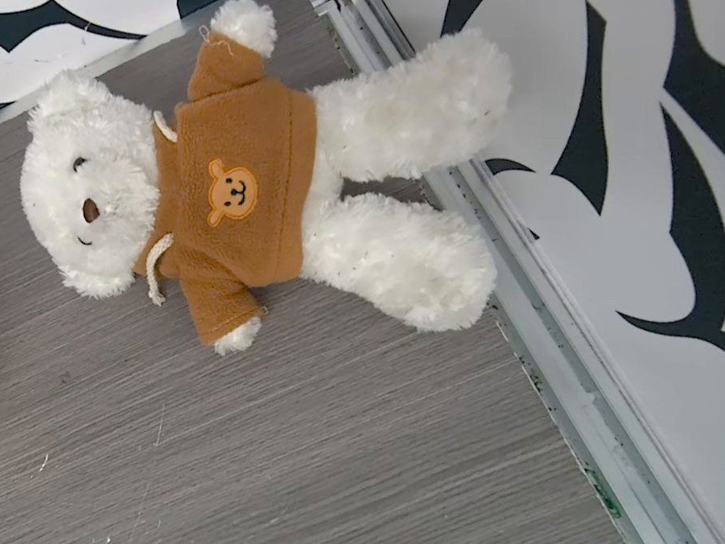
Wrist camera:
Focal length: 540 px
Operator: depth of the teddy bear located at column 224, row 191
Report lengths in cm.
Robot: 34.5 cm
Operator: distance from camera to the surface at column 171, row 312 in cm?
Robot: 39.6 cm
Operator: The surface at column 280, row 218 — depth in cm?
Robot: 35.4 cm
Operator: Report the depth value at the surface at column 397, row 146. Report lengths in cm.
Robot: 36.6 cm
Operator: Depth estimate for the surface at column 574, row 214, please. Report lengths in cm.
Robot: 42.9 cm
